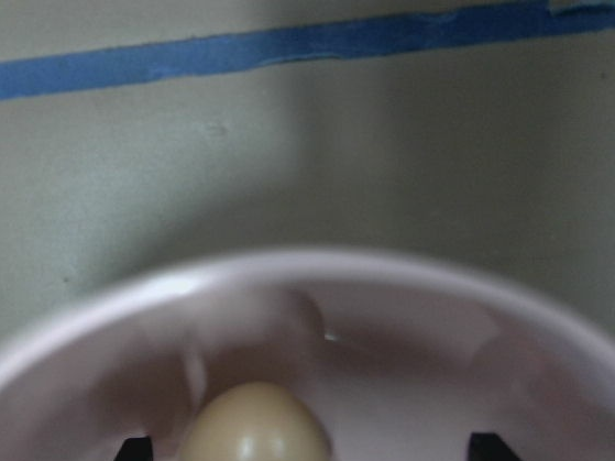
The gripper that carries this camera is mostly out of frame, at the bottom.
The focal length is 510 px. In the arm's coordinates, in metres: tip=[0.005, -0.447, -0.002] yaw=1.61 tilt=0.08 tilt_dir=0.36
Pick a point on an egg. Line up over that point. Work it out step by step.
Egg: pixel (252, 456)
Going straight down, the gripper lands at: (305, 448)
Gap right in the picture ~ -0.016 m
Gap up in the picture ~ 0.014 m
Picture right, in the arm's axes = (cos(yaw), sin(yaw)) = (cos(1.61), sin(1.61)) = (-0.039, 0.999)
Picture up, in the arm's axes = (-sin(yaw), cos(yaw)) = (-0.999, -0.039)
Move = gap right * picture right + gap up * picture up = -0.016 * (-0.039, 0.999) + 0.014 * (-0.999, -0.039) = (-0.013, -0.017) m
Target = tip + move = (0.005, -0.447) + (-0.013, -0.017) = (-0.008, -0.464) m
Length of the move = sqrt((-0.013)**2 + (-0.017)**2) = 0.021 m
Lined up before the move (within 0.02 m)? 0.021 >= 0.02, so no
